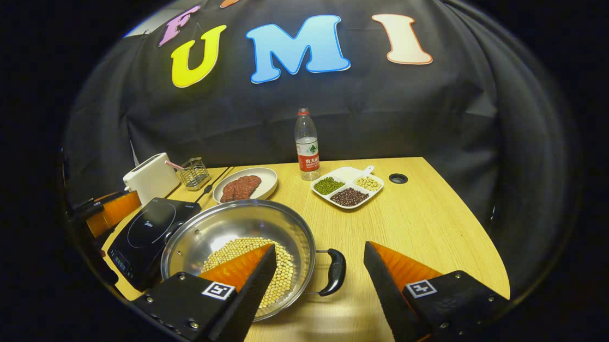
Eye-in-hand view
<question>What is the Euclidean distance between pixel (219, 103) and pixel (173, 209), in cm?</question>
<answer>47.0</answer>
<question>What is the Euclidean distance between pixel (243, 73) and pixel (363, 175), in cm?</question>
<answer>57.4</answer>
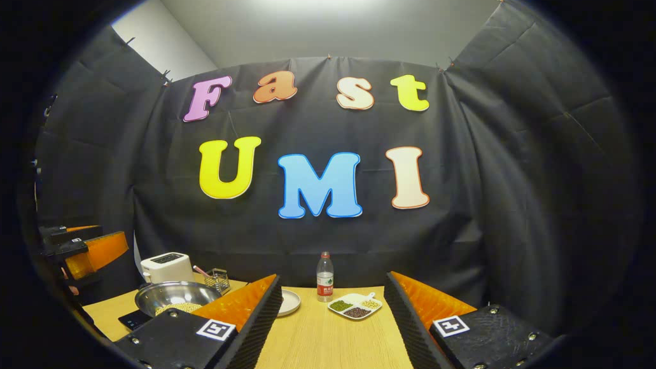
<question>What is the Euclidean distance between pixel (463, 124) and pixel (307, 65), in cm?</question>
<answer>87.0</answer>
<question>What is the Euclidean distance between pixel (285, 321) and pixel (371, 231), in cm?</question>
<answer>52.0</answer>
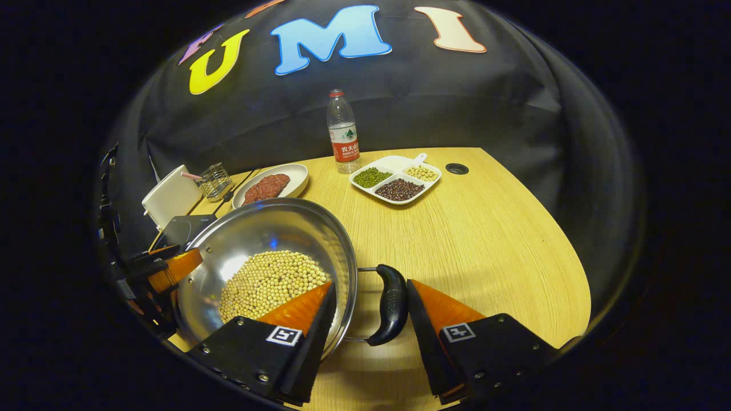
<question>What is the Euclidean distance between pixel (249, 129) and pixel (243, 321), in cm?</question>
<answer>64.5</answer>
<question>What is the Euclidean distance between pixel (249, 261) and pixel (318, 218), in cm?</question>
<answer>15.4</answer>
